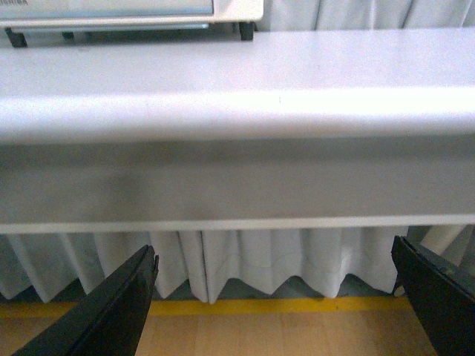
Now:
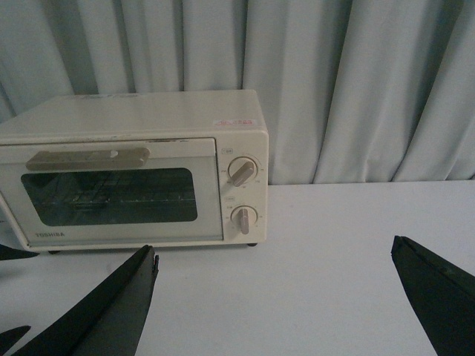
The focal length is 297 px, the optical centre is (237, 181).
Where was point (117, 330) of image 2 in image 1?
on the gripper
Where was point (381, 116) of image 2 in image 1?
hidden
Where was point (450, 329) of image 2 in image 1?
on the gripper
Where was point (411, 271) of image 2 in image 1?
on the gripper
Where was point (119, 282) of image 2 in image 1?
on the gripper
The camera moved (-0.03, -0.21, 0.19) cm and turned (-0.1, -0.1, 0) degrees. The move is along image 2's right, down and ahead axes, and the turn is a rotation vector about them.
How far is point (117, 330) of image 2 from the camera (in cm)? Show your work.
Match in image 1: it moves with the camera, so can't triangulate
Depth by eye ~ 7.5 cm
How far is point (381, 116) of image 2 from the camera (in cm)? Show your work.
Match in image 1: hidden, so can't triangulate
Depth by eye ~ 53.3 cm
